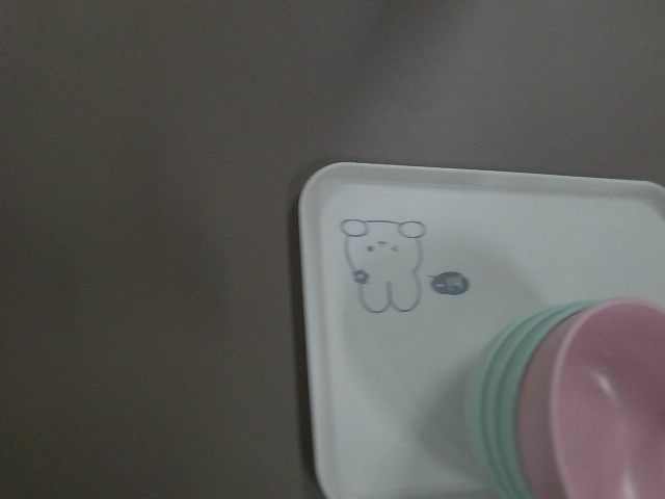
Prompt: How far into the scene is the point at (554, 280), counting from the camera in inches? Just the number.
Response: 13.8

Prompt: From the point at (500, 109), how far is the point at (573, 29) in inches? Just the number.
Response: 4.4

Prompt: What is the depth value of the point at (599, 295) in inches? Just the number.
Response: 14.0

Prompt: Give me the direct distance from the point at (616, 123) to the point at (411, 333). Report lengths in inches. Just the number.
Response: 10.0

